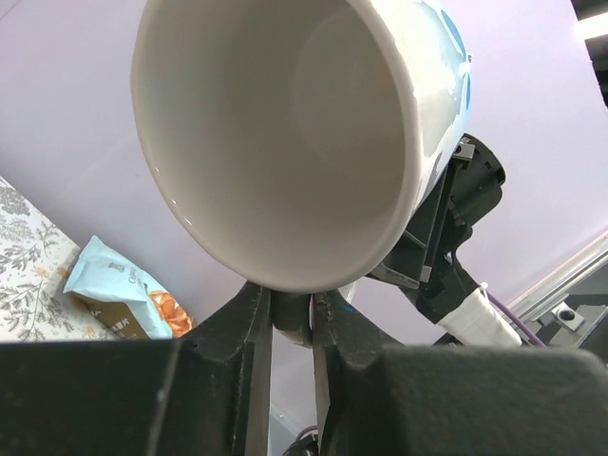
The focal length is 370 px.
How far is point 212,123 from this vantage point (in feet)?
0.43

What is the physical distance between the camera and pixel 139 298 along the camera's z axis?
55.5 cm

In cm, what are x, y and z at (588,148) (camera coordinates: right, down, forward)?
(60.9, -17.2, 76.7)

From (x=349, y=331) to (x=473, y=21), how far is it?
0.77 m

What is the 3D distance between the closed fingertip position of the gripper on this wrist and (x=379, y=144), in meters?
0.07

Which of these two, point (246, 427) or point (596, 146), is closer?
point (246, 427)

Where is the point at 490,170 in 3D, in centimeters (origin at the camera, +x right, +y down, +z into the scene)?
(14.8, -4.7, 28.3)

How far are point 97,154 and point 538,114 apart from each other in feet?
2.74

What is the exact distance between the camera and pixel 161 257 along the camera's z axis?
2.330ft

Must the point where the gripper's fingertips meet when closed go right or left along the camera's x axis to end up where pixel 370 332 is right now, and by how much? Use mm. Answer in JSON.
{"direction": "right", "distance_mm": 18}

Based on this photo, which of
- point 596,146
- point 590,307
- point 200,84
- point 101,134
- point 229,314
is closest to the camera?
point 229,314

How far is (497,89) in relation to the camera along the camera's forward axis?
0.70m

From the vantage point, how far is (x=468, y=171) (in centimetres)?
27.9

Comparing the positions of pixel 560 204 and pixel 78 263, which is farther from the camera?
pixel 560 204

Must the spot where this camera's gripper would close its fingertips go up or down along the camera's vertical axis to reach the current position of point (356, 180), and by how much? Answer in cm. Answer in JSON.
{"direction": "up", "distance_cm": 3.9}

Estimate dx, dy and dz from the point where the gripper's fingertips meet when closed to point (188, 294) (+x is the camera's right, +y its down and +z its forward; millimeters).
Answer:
(-213, 108, 590)

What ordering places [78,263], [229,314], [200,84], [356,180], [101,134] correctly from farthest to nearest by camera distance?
[101,134], [78,263], [356,180], [200,84], [229,314]

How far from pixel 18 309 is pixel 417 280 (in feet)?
1.58

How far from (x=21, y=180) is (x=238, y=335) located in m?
0.73

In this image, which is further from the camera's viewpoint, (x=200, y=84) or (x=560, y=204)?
(x=560, y=204)

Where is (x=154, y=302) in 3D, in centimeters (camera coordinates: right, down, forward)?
(-23.9, 11.9, 62.4)

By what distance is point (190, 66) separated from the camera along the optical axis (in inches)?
4.56

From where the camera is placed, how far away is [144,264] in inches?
27.88

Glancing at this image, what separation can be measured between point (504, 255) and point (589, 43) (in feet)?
1.43

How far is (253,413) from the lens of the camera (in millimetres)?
68

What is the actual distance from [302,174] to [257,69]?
43 millimetres

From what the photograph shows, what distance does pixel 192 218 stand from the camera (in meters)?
0.12
